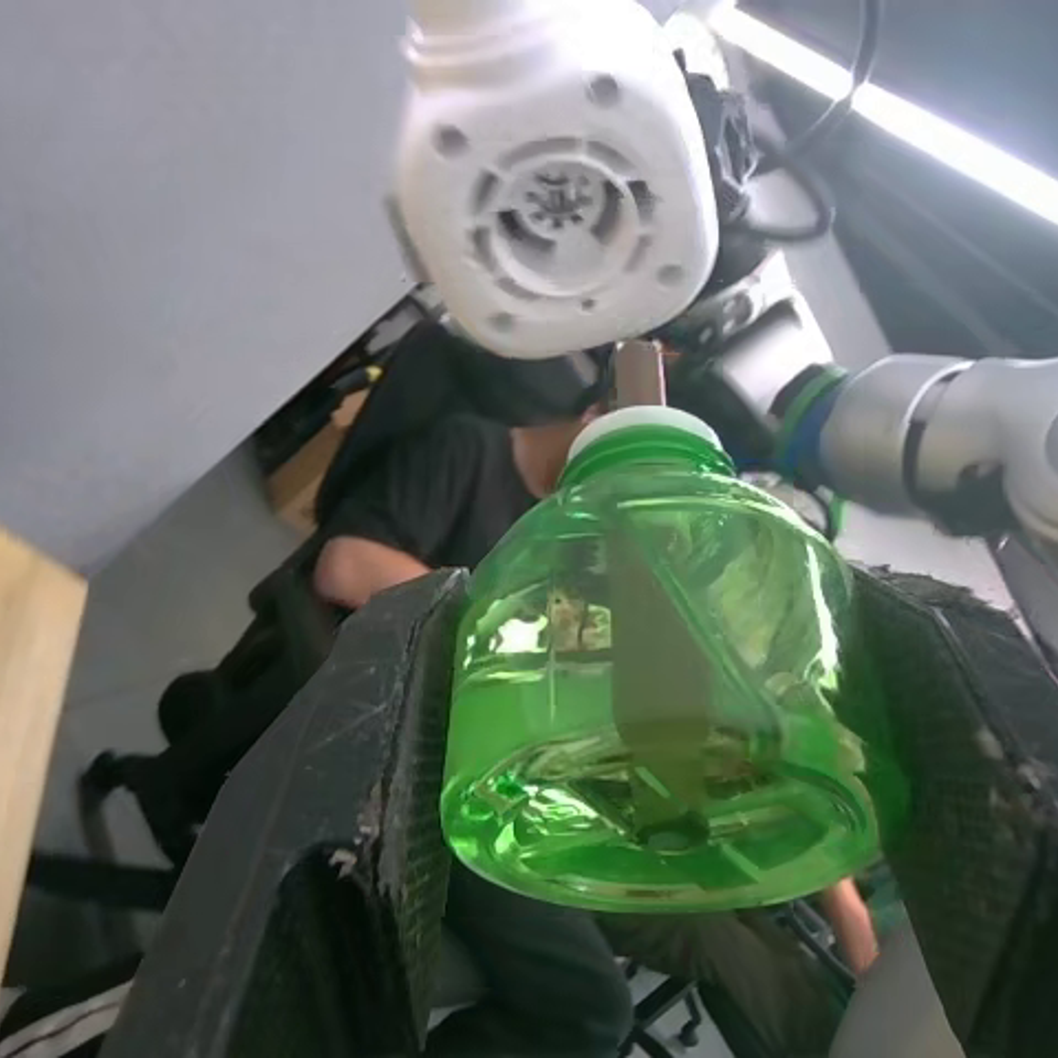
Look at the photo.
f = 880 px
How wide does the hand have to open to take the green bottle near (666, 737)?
39 mm.
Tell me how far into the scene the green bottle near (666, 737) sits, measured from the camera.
73 mm.
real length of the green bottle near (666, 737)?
60 mm.
